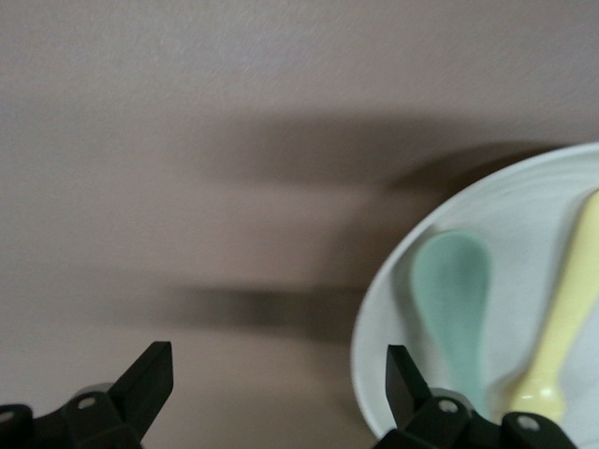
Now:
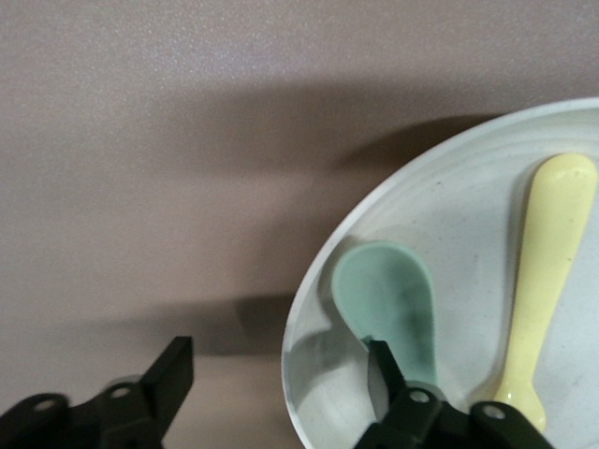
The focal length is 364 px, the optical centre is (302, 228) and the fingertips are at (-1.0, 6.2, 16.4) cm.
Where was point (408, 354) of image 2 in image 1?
[463, 340]
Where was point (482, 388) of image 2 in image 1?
[511, 376]
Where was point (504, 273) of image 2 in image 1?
[547, 277]
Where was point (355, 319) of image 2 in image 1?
[425, 304]
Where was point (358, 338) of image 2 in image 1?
[426, 321]
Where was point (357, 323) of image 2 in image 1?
[427, 307]
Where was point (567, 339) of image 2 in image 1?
[593, 341]
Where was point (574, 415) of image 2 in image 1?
[588, 413]
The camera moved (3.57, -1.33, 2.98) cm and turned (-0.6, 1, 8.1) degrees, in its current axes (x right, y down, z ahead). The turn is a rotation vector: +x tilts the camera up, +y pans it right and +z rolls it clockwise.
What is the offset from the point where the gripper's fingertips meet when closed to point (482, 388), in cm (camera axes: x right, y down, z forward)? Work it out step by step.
In image 1: (511, 376)
Lens distortion: small
Without the rotation = (511, 376) rotated by (0.6, -1, -8.1) degrees = (520, 340)
Shift in y = 340 − 388 = -48 px
Pixels from centre = 340 − 228 = 112 px
Depth = (focal length × move down − pixels from centre × move ahead) ÷ shift = (364 × (-1.33) − 112 × 2.98) ÷ (-48) = (-484.12 − 333.76) ÷ (-48) = -817.88 ÷ (-48) = 17.0 cm
Right of the camera ≈ 8.5 cm
Down from the camera ≈ 7.6 cm
From the fingertips = (right, down, depth) − fingertips = (8.5, 7.6, 17.0) − (-1.0, 6.2, 16.4) = (9.5, 1.4, 0.6) cm
Between the fingers? no
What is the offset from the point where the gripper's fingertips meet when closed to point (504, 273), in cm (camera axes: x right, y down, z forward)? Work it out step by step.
In image 1: (547, 277)
Lens distortion: small
Without the rotation = (547, 277) rotated by (0.6, -1, -8.1) degrees = (542, 238)
Shift in x = 542 − 504 = 38 px
Pixels from centre = 542 − 302 = 240 px
Depth = (focal length × move right − pixels from centre × move ahead) ÷ shift = (364 × 3.57 − 240 × 2.98) ÷ 38 = (1299.48 − 715.2) ÷ 38 = 584.28 ÷ 38 = 15.4 cm
Right of the camera = (x − centre x) × depth ÷ focal length = (504 − 302) × 15.4 ÷ 364 = 8.5 cm
Down from the camera = (y − centre y) × depth ÷ focal length = (273 − 228) × 15.4 ÷ 364 = 1.9 cm
From the fingertips = (right, down, depth) − fingertips = (8.5, 1.9, 15.4) − (-1.0, 6.2, 16.4) = (9.5, -4.3, -1.0) cm
Between the fingers? no
